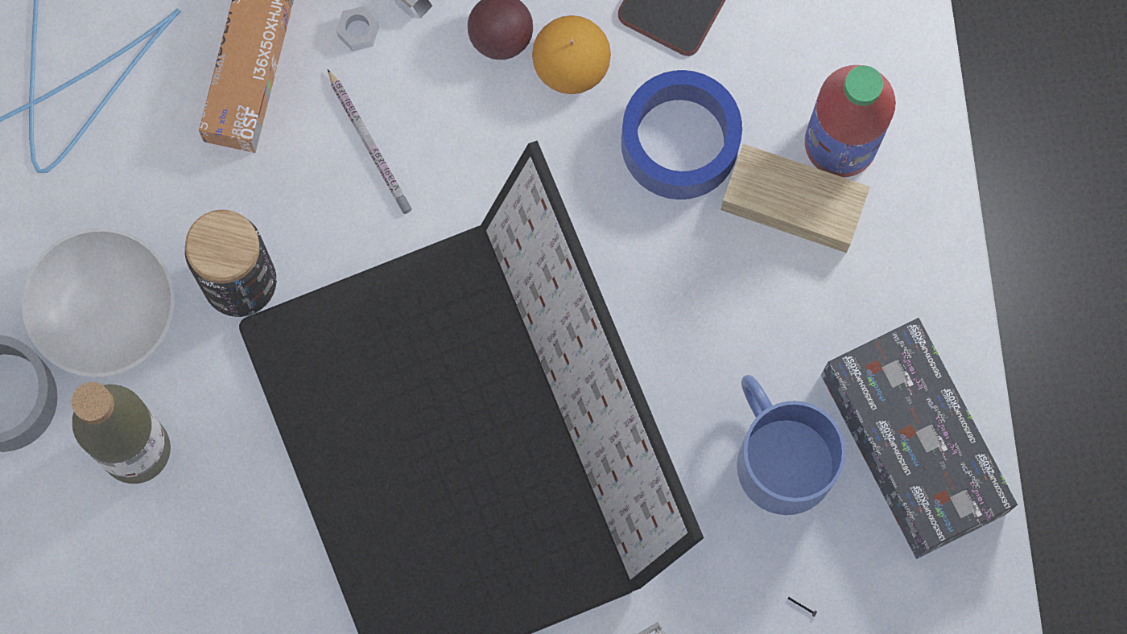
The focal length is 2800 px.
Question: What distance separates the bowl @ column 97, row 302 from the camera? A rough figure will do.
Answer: 8 feet from the camera.

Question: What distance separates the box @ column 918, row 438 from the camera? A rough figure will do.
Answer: 8 feet from the camera.

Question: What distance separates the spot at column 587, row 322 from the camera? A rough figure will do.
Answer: 7 feet from the camera.

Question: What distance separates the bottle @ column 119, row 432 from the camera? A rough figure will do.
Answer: 7 feet from the camera.

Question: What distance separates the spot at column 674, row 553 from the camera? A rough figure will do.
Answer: 7 feet from the camera.

